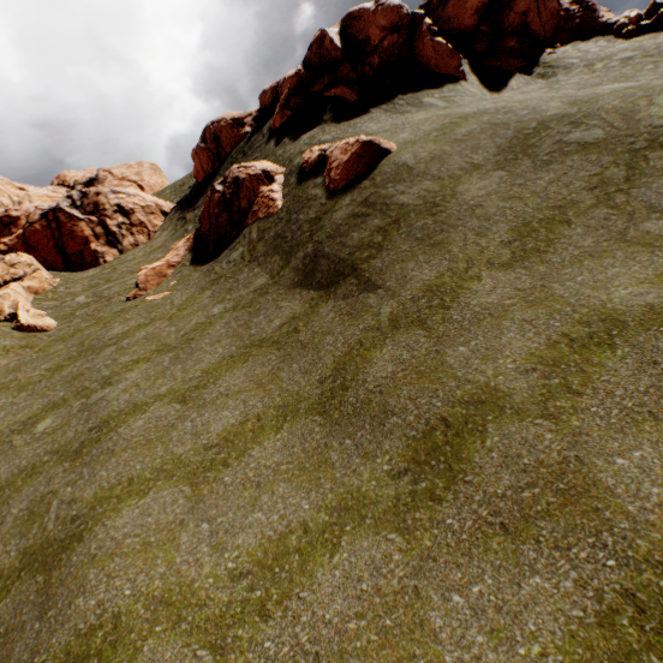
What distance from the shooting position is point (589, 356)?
7.09 m

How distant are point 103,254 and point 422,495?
29.0 metres

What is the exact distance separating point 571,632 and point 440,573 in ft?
4.96

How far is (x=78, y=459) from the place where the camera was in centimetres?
975

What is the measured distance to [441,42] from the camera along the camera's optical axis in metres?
21.3

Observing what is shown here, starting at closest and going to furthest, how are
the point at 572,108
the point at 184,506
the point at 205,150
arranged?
the point at 184,506
the point at 572,108
the point at 205,150

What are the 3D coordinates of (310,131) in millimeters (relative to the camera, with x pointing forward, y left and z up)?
(20738, 1151, 10862)

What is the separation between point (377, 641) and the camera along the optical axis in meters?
4.82

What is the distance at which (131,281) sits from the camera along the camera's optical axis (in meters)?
21.9

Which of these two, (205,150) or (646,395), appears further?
(205,150)

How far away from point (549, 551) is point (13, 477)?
12.6 meters

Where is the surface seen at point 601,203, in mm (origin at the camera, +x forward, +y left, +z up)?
(10224, -7108, 3380)

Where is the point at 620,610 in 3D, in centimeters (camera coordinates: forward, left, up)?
(441, -325, -314)

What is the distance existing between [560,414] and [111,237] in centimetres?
3067

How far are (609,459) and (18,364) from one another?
20.5 meters

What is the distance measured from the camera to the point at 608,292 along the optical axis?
26.3 ft

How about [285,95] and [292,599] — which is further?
[285,95]

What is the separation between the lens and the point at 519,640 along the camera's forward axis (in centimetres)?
452

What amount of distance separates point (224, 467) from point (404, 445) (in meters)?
3.79

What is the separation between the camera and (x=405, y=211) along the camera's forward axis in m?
12.3

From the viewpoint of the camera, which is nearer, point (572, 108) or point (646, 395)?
point (646, 395)

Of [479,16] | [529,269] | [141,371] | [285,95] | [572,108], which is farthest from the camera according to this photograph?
[479,16]

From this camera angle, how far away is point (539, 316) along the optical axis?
8116 millimetres
